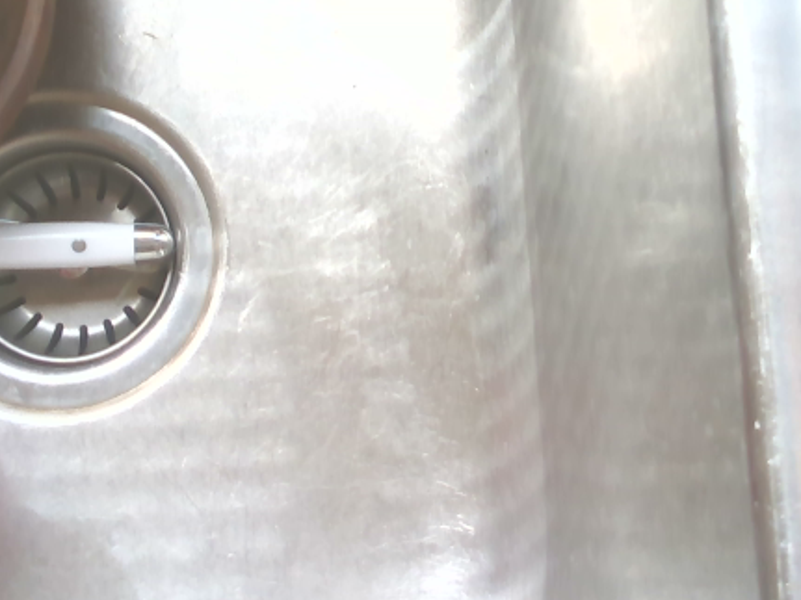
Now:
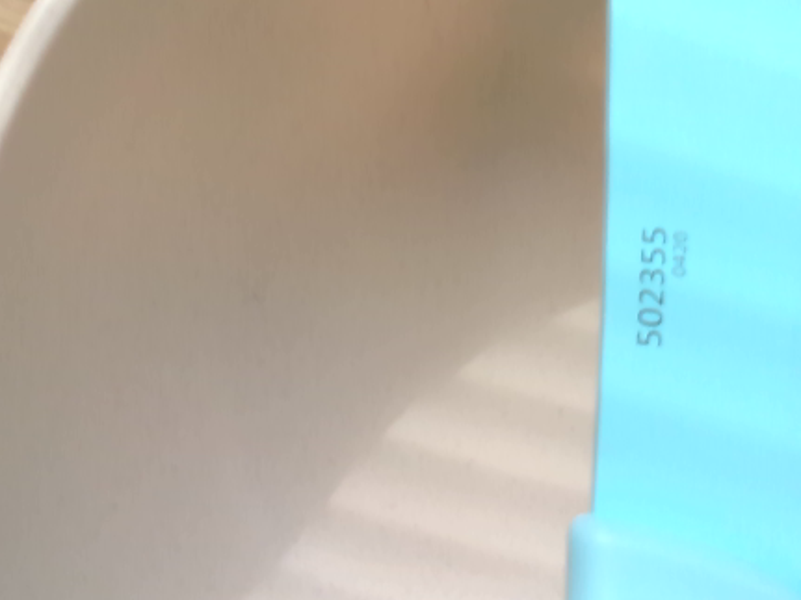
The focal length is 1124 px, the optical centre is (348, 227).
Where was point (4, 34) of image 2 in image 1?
out of view
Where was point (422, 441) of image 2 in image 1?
out of view
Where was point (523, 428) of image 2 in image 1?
out of view
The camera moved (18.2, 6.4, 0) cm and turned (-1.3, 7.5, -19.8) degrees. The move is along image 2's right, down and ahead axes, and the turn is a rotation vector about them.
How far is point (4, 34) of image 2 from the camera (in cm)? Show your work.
Same point in image 1: out of view, so can't triangulate
Depth by eye ≈ 22.8 cm
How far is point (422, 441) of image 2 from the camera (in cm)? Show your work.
Same point in image 1: out of view, so can't triangulate
Depth by eye ≈ 23.5 cm
